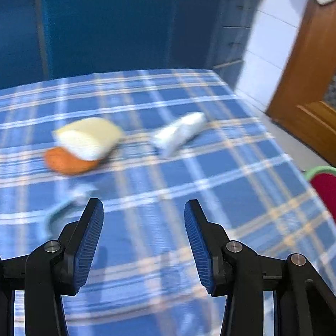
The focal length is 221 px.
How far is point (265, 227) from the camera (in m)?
0.202
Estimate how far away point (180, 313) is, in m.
0.143
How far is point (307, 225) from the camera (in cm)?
20.0
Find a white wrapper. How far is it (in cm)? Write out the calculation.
Pixel: (179, 131)
Edge pixels: (173, 120), (186, 143)
Span in pixels = √((186 − 173)² + (143 − 120)²) = 26 px
Actual span ≈ 3.2 cm
Distance = focal length × actual span / span in pixels = 221 × 3.2 / 26 = 27.2 cm
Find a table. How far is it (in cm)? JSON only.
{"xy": [150, 242], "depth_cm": 19.0}
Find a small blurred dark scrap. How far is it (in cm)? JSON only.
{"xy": [65, 207], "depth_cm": 19.3}
